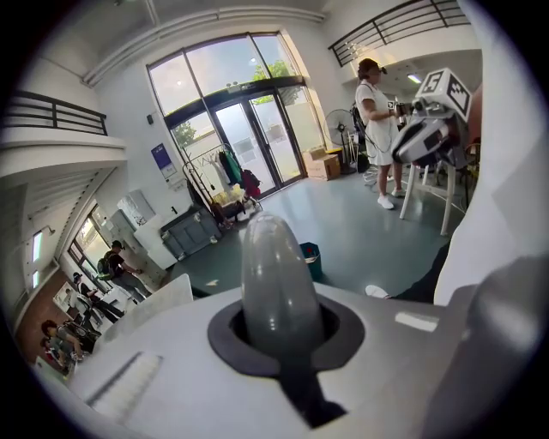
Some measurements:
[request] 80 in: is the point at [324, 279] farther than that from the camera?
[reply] No.
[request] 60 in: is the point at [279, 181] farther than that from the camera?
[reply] Yes.
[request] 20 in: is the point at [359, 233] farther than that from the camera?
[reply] Yes.
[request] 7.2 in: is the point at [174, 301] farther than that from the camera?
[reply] Yes.
